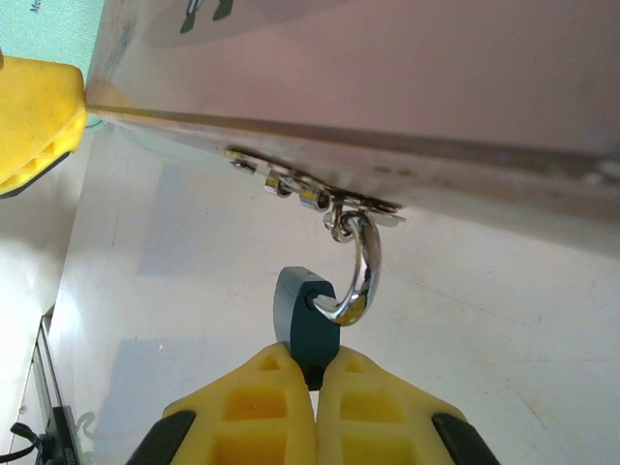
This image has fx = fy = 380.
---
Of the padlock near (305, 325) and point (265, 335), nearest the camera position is the padlock near (305, 325).
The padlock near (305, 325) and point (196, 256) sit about 0.164m from each other.
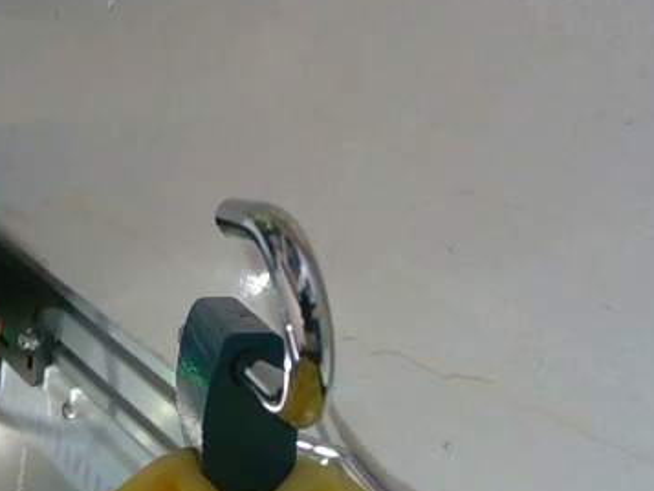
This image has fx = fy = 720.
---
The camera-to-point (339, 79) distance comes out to 0.273m.
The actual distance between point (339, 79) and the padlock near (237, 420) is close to 0.204m.
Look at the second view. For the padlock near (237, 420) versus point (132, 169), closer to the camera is the padlock near (237, 420).
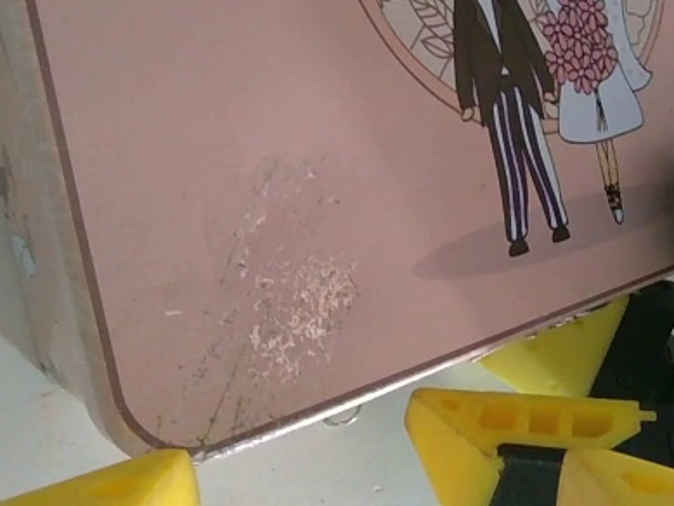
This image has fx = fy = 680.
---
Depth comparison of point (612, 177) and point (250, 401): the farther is point (612, 177).
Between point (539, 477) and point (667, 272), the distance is 0.067m.
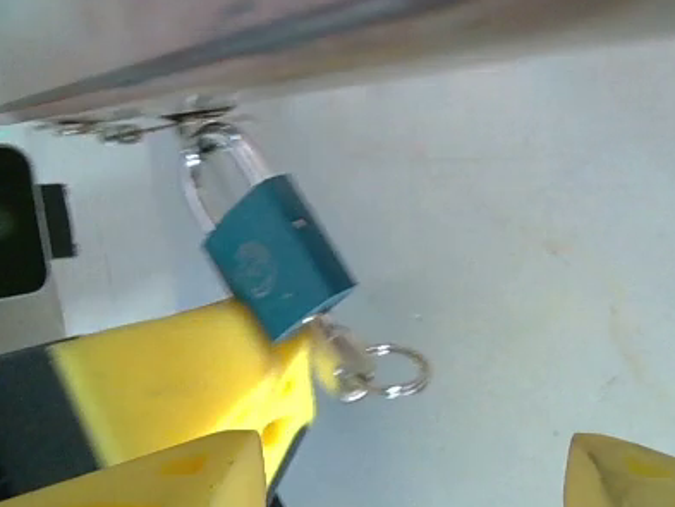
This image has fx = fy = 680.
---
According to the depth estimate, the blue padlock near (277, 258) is 0.123m from the camera.
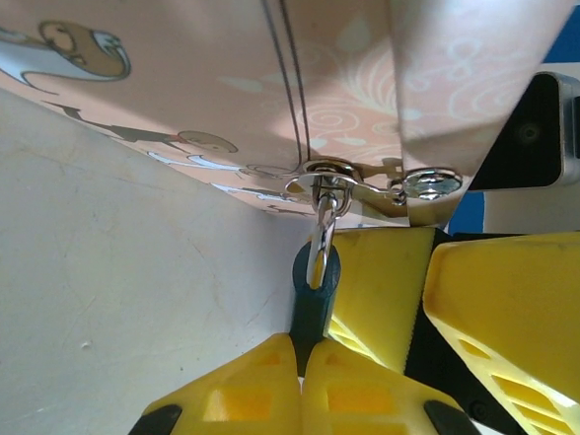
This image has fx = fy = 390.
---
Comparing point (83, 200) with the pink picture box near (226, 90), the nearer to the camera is the pink picture box near (226, 90).
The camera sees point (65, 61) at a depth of 0.056m.
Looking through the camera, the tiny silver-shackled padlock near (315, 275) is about 0.091m away.
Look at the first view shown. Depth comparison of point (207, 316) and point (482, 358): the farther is point (207, 316).
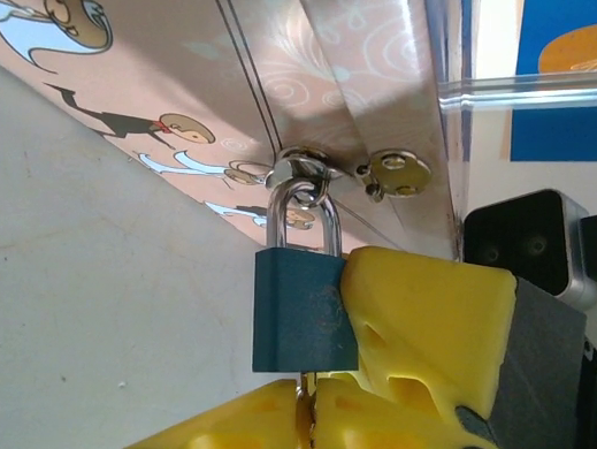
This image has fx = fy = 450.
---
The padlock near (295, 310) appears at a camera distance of 0.090m.
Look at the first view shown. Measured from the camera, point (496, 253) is 0.105m away.
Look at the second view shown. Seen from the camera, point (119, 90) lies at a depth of 0.354m.
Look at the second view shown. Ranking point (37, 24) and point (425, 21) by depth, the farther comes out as point (37, 24).
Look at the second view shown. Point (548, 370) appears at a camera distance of 0.242m.
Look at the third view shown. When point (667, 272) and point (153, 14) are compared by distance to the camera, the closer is point (153, 14).
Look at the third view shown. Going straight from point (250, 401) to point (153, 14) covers 0.068m.
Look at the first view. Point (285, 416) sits 0.070m from the camera.
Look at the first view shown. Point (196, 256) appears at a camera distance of 0.237m.
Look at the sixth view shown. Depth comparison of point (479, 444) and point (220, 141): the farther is point (220, 141).
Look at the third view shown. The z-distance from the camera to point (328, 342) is 0.130m.
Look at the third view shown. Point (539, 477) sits 0.162m from the camera.
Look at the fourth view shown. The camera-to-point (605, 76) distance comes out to 0.114m.
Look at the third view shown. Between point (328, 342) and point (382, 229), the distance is 0.025m.
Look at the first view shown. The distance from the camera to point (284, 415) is 0.071m.
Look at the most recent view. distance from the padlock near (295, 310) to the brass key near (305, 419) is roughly 0.021m
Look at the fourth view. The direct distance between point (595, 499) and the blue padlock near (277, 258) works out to 0.066m.
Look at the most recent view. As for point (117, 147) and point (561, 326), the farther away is point (117, 147).
